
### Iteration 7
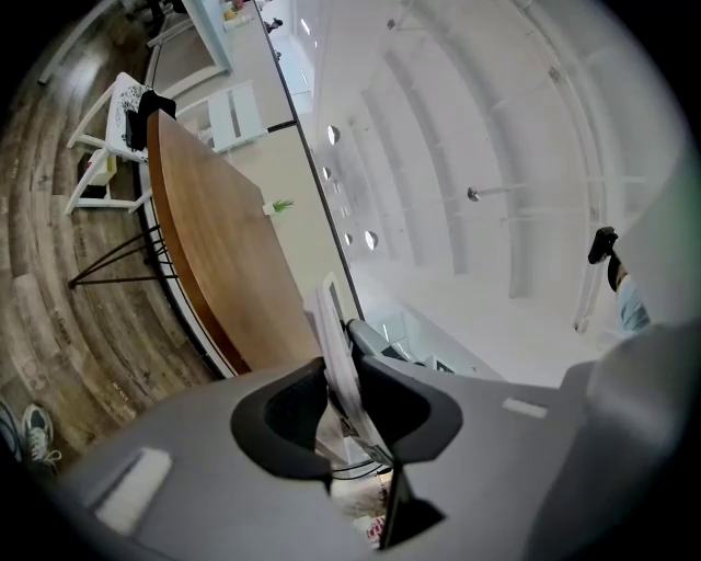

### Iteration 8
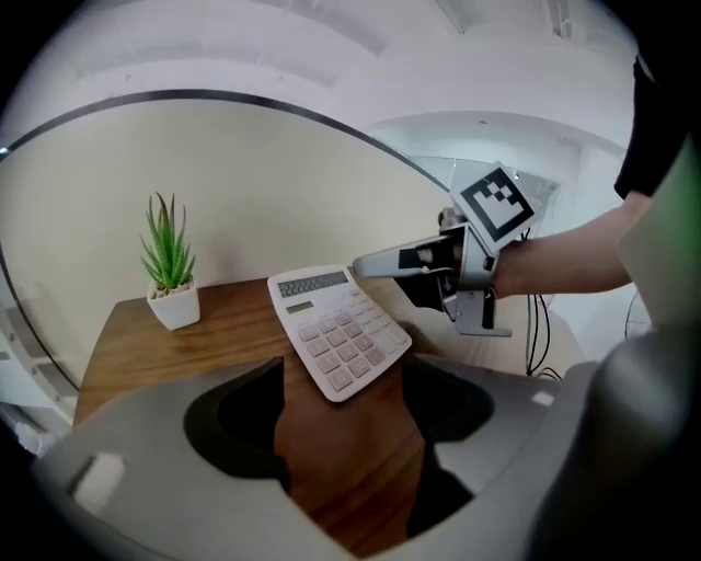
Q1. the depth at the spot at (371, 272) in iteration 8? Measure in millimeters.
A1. 176

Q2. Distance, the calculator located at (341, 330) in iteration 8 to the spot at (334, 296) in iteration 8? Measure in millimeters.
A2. 48

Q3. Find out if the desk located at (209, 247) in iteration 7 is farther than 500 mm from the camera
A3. no

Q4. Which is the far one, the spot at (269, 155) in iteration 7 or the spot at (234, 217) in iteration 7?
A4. spot at (269, 155) in iteration 7

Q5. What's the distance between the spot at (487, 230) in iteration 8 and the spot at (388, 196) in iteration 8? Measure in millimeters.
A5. 285

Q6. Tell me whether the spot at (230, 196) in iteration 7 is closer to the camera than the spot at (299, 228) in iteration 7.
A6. yes

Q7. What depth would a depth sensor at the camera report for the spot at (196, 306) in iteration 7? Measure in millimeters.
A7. 183

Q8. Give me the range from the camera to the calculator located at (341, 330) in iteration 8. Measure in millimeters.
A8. 165

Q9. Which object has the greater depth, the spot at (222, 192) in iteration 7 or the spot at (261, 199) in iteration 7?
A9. spot at (261, 199) in iteration 7

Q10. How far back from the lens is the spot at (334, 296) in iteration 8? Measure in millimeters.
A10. 200

